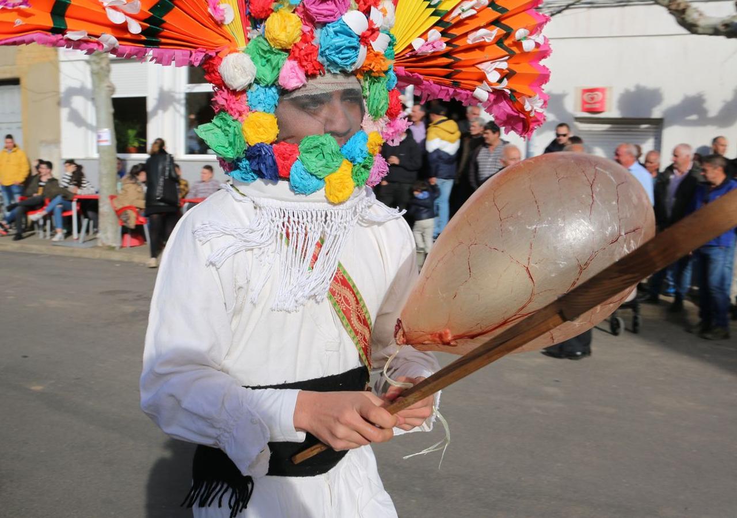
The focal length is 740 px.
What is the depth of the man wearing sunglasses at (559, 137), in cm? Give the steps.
Endpoints: (566, 123), (552, 152)
Real span ≈ 33.6 cm
Span in pixels = √((566 − 552)² + (152 − 123)²) = 32 px
Distance from the camera = focal length × real span / span in pixels = 740 × 33.6 / 32 = 777.0 cm
